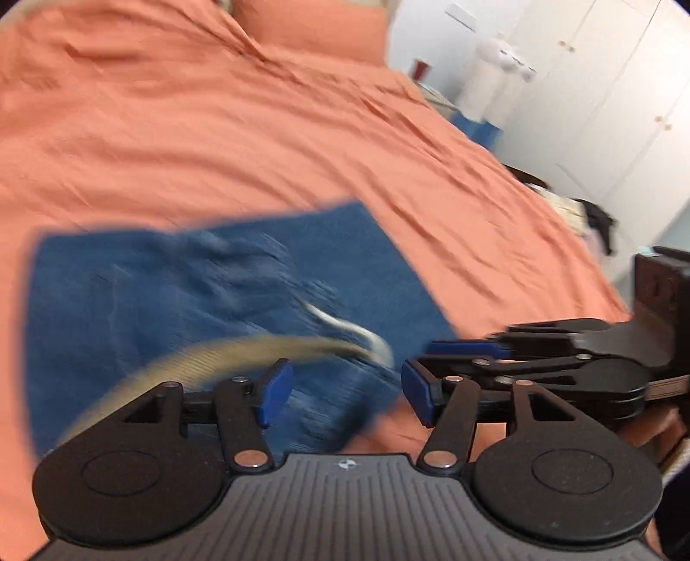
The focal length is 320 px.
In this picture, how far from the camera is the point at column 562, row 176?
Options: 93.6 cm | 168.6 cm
168.6 cm
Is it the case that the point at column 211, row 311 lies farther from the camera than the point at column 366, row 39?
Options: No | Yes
No
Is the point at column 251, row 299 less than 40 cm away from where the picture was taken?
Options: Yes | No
Yes
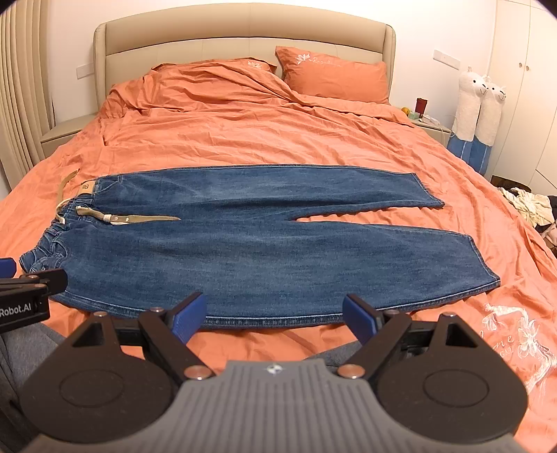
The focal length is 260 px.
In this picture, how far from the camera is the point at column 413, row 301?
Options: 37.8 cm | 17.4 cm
37.8 cm
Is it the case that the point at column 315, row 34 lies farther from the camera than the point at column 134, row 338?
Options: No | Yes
Yes
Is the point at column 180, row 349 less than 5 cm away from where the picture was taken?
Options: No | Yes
No
